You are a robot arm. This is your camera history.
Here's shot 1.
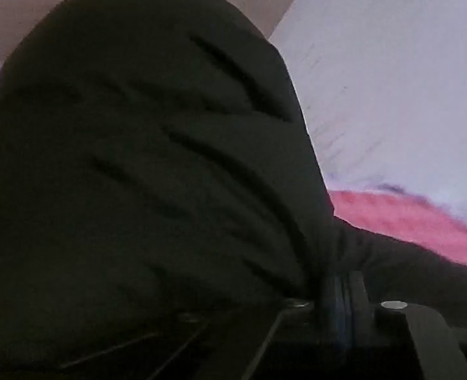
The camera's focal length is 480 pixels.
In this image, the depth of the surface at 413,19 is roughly 315 mm.
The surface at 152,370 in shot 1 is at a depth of 80 mm.
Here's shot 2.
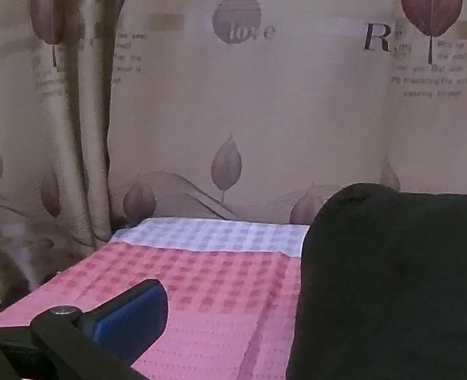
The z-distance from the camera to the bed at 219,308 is 558 mm.
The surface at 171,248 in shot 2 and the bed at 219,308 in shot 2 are 184 mm apart.
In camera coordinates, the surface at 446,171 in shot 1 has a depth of 444 mm.
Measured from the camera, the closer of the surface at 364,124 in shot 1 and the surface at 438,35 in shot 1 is the surface at 438,35 in shot 1.
